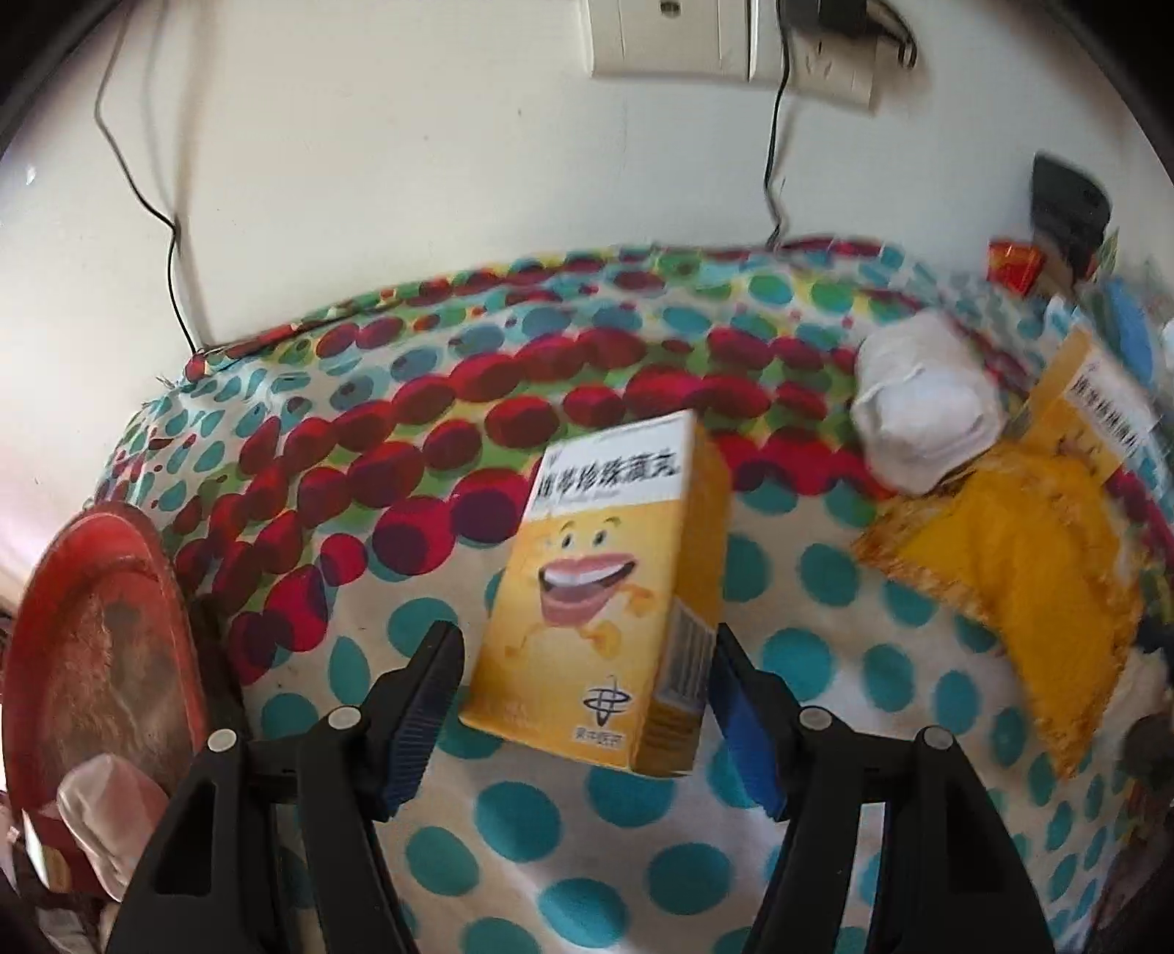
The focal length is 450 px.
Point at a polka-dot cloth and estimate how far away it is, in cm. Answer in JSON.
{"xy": [332, 475], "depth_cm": 17.1}
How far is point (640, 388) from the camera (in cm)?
18.5
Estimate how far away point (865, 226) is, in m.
0.229
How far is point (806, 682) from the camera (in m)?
0.119
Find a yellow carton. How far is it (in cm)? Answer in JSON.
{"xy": [596, 647], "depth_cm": 9.3}
